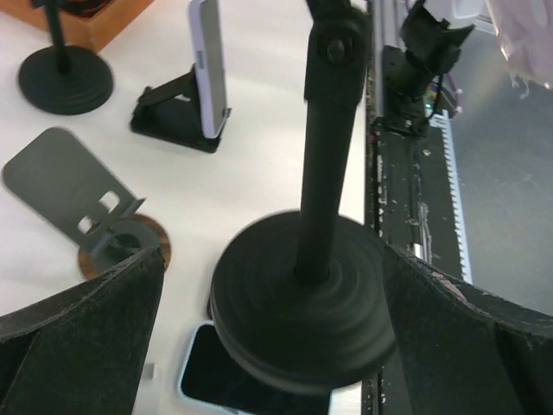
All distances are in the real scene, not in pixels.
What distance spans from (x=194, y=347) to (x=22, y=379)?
0.316 meters

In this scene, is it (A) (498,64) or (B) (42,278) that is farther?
(A) (498,64)

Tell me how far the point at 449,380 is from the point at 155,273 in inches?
3.99

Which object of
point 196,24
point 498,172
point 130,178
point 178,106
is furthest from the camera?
point 498,172

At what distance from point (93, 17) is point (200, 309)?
0.406 meters

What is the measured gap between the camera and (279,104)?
1.818 feet

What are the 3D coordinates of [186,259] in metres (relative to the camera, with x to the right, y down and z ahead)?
(-0.099, 0.058, 0.411)

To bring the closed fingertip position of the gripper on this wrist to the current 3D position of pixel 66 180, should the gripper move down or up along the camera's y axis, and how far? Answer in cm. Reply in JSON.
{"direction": "up", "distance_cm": 4.2}

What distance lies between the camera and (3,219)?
1.277 feet

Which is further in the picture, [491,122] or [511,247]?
[491,122]

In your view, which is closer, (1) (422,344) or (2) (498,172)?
(1) (422,344)

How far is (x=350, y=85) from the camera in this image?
0.393 feet

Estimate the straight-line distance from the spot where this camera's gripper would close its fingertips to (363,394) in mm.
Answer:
307

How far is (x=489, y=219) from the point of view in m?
0.533

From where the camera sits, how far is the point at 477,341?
0.259 ft

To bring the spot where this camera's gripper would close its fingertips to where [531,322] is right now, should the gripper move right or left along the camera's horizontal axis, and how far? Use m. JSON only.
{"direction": "right", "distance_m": 0.054}

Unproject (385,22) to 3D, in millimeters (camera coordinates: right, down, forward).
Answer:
(210, -356, 713)

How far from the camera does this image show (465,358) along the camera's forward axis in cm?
8.4

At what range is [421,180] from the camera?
21.23 inches

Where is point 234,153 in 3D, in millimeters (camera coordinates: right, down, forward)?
(-55, -71, 494)

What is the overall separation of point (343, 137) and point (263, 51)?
523mm

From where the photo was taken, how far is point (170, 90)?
1.438 feet

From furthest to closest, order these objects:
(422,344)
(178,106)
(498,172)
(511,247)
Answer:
(498,172)
(511,247)
(178,106)
(422,344)

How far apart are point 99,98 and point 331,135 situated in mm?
437

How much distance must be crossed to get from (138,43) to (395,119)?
1.327 ft

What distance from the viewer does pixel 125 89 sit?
0.505 m

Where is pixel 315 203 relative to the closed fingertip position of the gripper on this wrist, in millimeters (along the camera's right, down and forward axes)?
(17, -21, 1)
